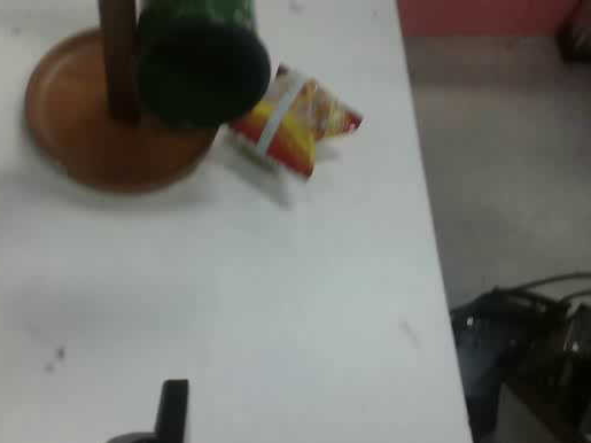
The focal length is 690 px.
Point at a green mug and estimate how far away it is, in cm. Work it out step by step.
Pixel: (199, 68)
Edges: (108, 64), (270, 64)
Size in pixels = 270 - 108 = 162 px
Physical size ≈ 11.3 cm
Distance = focal length × physical size / size in pixels = 690 × 11.3 / 162 = 48.1 cm
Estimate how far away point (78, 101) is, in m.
0.538
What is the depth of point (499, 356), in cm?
100.2
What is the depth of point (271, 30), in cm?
60.6
